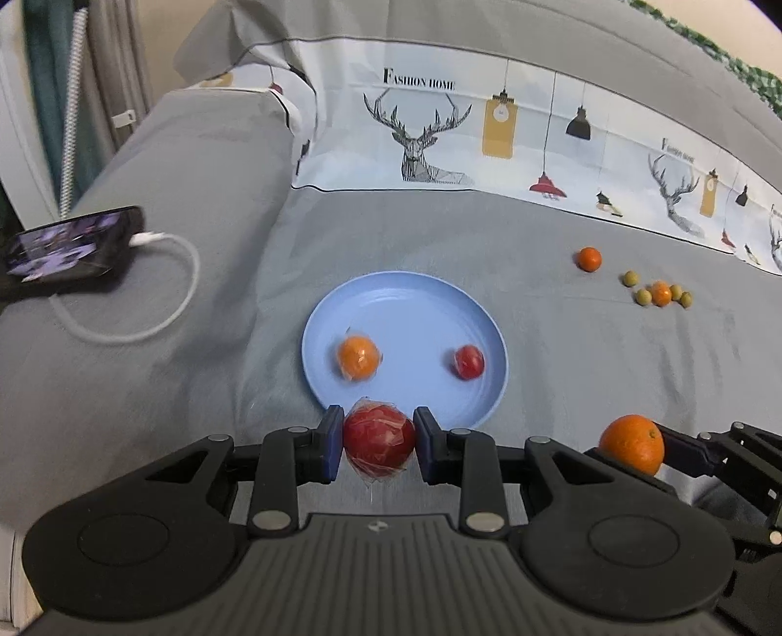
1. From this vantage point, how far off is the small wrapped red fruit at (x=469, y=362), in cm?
33.9 centimeters or so.
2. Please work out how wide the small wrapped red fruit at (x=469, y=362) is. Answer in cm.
Best guess: 3.1 centimeters.
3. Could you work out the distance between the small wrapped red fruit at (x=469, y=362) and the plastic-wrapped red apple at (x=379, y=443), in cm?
Somewhere around 23.3 centimeters.
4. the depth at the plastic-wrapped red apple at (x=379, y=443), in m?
It's roughly 0.123 meters from the lens.
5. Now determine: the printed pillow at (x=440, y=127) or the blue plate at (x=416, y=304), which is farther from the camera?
Farther: the printed pillow
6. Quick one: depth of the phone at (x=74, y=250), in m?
Its depth is about 0.182 meters.
